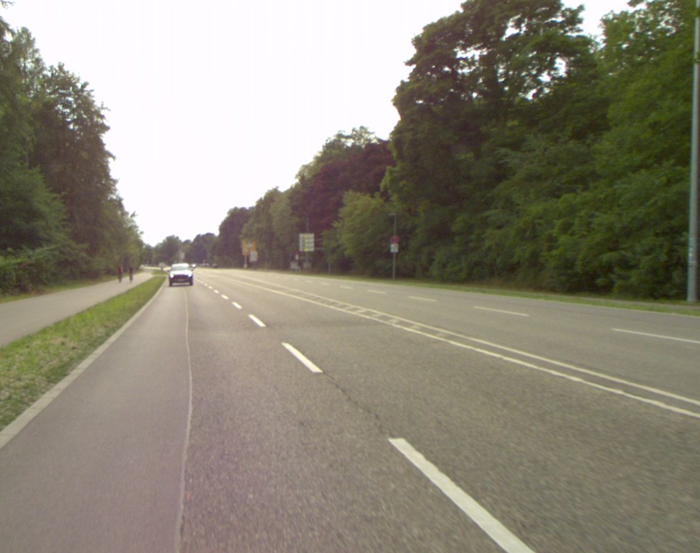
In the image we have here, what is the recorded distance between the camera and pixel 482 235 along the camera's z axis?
3835 centimetres

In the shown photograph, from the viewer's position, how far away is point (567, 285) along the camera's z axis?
28.5m

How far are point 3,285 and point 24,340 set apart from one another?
15.1m

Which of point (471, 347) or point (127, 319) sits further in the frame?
point (127, 319)

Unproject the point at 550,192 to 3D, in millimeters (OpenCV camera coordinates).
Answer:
(9477, -4274, 32802)

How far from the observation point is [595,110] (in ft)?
124

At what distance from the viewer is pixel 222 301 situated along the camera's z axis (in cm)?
2171

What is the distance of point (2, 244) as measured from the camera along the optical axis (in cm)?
2804

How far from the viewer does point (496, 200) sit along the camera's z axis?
127 feet

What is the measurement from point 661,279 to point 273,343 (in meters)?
17.7

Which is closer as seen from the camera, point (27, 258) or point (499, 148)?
point (27, 258)

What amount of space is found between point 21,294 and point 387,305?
58.4ft

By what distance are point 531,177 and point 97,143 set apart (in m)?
35.9

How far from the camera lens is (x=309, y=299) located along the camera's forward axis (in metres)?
22.8

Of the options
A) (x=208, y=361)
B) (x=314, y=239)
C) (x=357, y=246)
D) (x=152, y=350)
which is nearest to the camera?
(x=208, y=361)

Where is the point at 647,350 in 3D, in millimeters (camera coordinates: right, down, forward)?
(4534, 1194, 10908)

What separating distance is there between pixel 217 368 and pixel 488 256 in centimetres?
3003

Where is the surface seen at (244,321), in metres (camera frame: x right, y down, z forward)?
(-2.86, 1.18, 14.90)

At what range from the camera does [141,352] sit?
10383 millimetres

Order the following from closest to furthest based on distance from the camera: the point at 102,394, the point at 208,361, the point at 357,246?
the point at 102,394, the point at 208,361, the point at 357,246

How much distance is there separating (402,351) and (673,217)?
18702 millimetres

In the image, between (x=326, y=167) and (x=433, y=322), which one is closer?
(x=433, y=322)

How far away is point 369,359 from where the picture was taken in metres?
9.45
